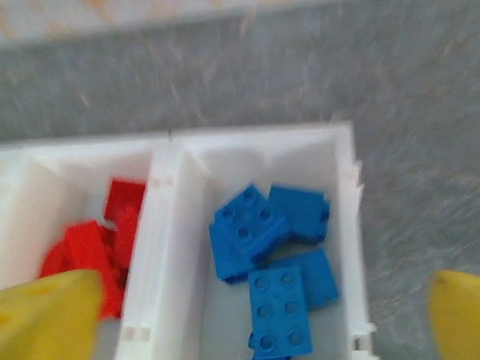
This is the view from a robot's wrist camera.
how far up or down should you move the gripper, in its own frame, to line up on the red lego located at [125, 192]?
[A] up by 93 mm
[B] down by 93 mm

B

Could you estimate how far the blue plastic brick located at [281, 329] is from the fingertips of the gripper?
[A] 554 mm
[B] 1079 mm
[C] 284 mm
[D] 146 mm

D

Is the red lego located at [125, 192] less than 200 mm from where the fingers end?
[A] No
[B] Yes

A

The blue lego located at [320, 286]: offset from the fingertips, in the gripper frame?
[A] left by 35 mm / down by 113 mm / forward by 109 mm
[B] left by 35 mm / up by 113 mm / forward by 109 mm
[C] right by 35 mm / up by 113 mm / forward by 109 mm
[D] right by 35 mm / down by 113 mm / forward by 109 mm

D

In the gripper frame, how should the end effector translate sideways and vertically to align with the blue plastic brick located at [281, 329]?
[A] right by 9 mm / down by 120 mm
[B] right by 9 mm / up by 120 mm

A

